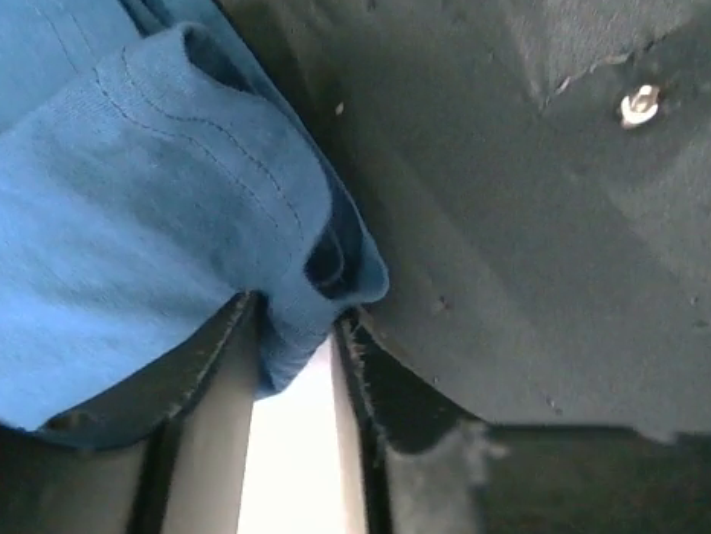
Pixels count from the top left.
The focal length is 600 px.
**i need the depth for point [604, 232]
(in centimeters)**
Somewhere near 13.3 cm.

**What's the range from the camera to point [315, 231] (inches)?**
It's 4.9 in away.

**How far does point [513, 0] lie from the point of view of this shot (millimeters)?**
116 mm.

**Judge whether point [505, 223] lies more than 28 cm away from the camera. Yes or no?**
No.

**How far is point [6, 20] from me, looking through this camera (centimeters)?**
Somewhere near 12.3 cm.

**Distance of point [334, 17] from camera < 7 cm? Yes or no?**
No.

